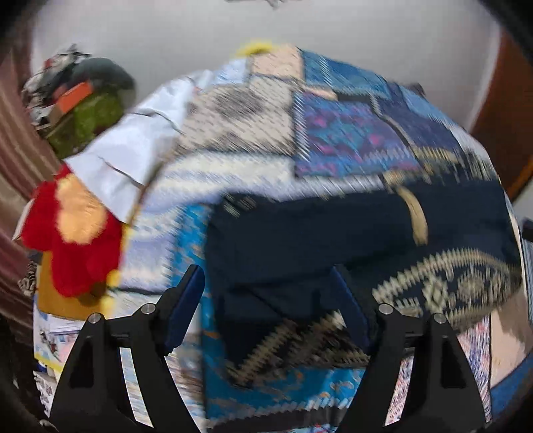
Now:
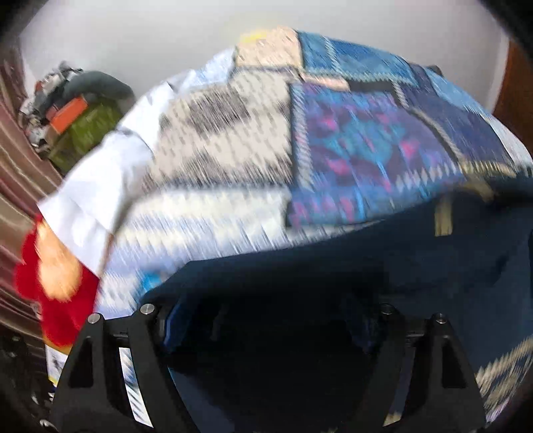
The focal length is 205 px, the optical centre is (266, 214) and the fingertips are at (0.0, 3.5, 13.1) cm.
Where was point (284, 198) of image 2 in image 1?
[291, 163]
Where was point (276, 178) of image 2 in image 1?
[284, 151]
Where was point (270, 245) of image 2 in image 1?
[287, 186]
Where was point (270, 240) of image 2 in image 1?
[286, 184]
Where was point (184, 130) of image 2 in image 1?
[212, 114]
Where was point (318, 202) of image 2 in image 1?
[314, 166]
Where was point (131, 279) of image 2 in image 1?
[172, 211]
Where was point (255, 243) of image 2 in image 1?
[276, 185]
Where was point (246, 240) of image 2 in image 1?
[268, 184]
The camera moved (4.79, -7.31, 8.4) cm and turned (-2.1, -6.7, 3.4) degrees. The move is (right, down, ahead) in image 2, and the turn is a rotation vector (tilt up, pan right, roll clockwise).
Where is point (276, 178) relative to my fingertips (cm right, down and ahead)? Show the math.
Same point in image 1: (284, 151)
Lens distortion: too large to triangulate
Depth by eye: about 22.0 cm
Right of the camera = (x - centre x) * depth / focal length = (276 - 266) * 22.0 / 205 = 1.1 cm
Down from the camera = (y - centre y) * depth / focal length = (178 - 214) * 22.0 / 205 = -3.9 cm
Offset = (right, down, depth) - fingertips = (1.1, -3.9, 22.0) - (0.0, 3.5, 13.1) = (1.1, -7.4, 8.9) cm
Between the fingers? no
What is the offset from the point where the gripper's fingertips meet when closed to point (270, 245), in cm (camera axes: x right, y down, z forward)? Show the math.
Same point in image 1: (287, 186)
Lens distortion: small
Without the rotation = (287, 186) rotated by (2.1, 6.7, -3.4) degrees = (310, 176)
Shift in y = 176 - 245 = -69 px
Pixels from centre = 176 - 214 = -38 px
Depth = (focal length * move down - pixels from centre * move ahead) / shift = (205 * (-7.31) - (-38) * 8.4) / (-69) = (-1498.55 - (-319.2)) / (-69) = -1179.35 / (-69) = 17.1 cm
Right of the camera = (x - centre x) * depth / focal length = (270 - 266) * 17.1 / 205 = 0.3 cm
Down from the camera = (y - centre y) * depth / focal length = (245 - 214) * 17.1 / 205 = 2.6 cm
Offset = (right, down, depth) - fingertips = (0.3, 2.6, 17.1) - (0.0, 3.5, 13.1) = (0.3, -0.9, 4.0) cm
Between the fingers? no
